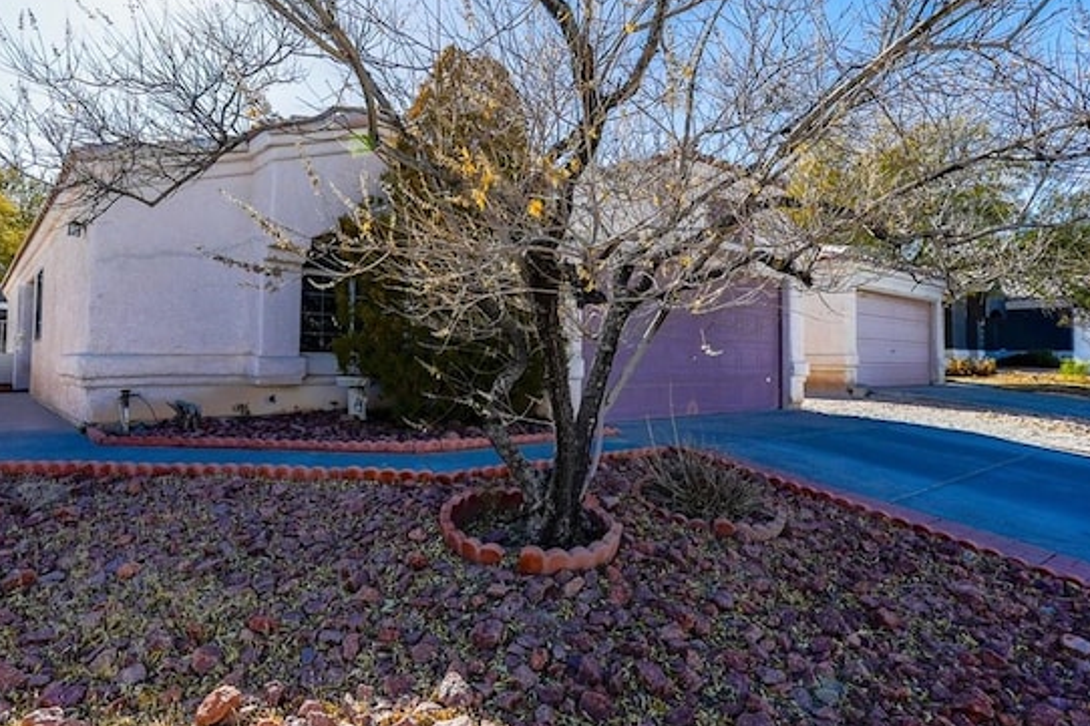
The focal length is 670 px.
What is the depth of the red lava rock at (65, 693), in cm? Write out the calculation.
Edge pixels: (40, 693), (85, 696)
Physical size ≈ 20.8 cm
Apparent size = √((85 - 40)² + (696 - 693)²) = 45 px
Distance from the camera = focal length · physical size / apparent size = 670 · 20.8 / 45 = 309.7 cm
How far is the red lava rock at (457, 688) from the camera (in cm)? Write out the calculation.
Edge pixels: (434, 693), (475, 693)
Physical size ≈ 19.5 cm
Apparent size = 475 - 434 = 41 px
Distance from the camera = focal length · physical size / apparent size = 670 · 19.5 / 41 = 318.7 cm
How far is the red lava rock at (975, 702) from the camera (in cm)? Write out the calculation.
Edge pixels: (951, 706), (993, 706)
Physical size ≈ 19.9 cm
Apparent size = 993 - 951 = 42 px
Distance from the camera = focal length · physical size / apparent size = 670 · 19.9 / 42 = 317.5 cm
